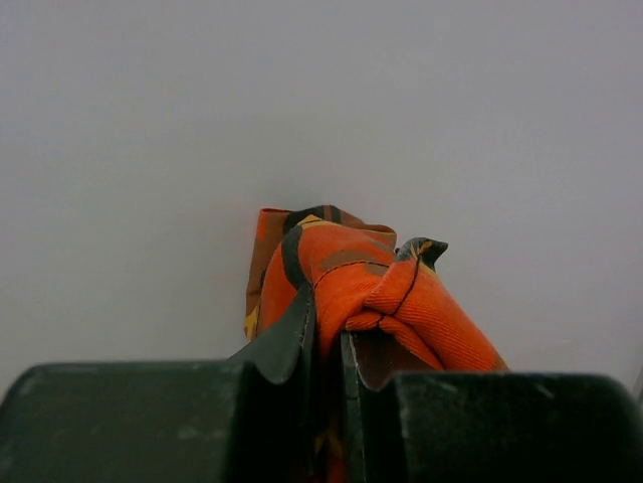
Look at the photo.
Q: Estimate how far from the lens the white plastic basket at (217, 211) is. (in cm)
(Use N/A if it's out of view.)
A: N/A
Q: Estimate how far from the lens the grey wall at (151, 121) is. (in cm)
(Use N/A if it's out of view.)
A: 21.5
